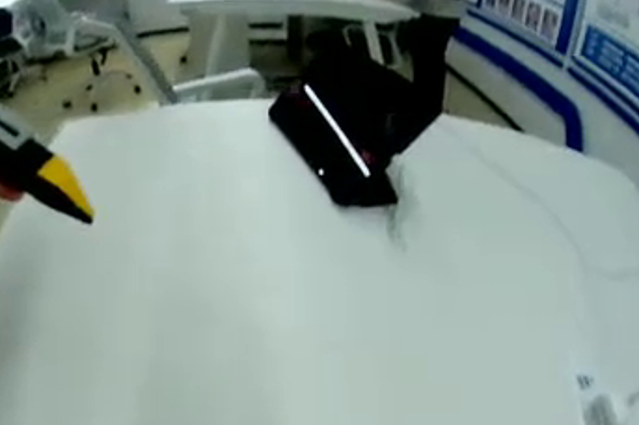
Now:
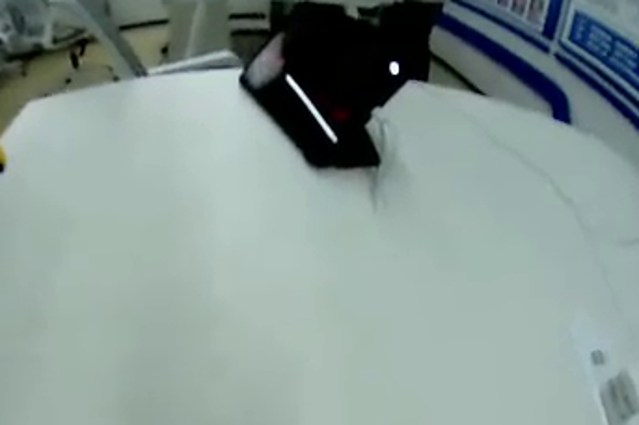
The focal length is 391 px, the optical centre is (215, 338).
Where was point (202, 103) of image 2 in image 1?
[235, 136]
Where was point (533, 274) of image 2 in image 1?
[530, 307]
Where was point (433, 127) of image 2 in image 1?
[447, 163]
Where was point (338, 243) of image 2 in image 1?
[359, 280]
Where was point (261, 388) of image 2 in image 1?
[295, 406]
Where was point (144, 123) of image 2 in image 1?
[182, 155]
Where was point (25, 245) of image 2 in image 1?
[78, 270]
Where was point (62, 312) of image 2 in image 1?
[120, 335]
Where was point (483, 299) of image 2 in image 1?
[483, 331]
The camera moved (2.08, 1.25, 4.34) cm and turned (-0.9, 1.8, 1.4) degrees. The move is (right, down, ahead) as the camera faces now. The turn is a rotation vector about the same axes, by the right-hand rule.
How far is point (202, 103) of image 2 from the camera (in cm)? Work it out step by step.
In image 1: (235, 136)
Lens distortion: too large to triangulate
Estimated depth ≈ 40.1 cm
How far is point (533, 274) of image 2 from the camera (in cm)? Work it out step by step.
In image 1: (530, 307)
Lens distortion: too large to triangulate
Estimated depth ≈ 24.5 cm
